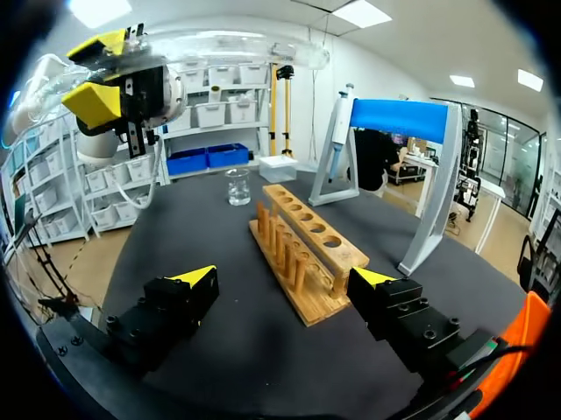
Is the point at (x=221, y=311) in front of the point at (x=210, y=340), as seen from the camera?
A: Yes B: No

B

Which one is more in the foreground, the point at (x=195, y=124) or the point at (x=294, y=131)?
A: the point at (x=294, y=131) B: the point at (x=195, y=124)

B

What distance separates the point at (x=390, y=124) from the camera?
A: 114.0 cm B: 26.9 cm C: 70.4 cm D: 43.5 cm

B

